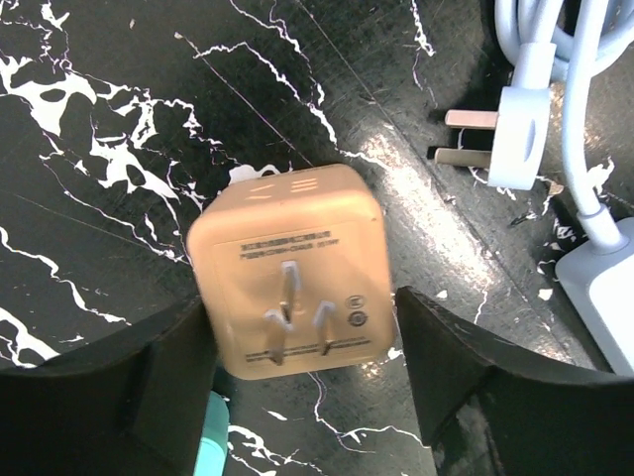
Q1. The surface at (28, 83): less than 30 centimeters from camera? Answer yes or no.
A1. yes

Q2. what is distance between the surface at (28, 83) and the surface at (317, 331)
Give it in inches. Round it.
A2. Around 6 inches.

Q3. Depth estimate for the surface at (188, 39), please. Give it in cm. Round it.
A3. 15 centimeters, roughly.

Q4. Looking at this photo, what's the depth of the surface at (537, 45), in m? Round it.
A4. Roughly 0.13 meters from the viewpoint.

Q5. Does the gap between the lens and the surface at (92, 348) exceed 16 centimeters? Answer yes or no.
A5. no

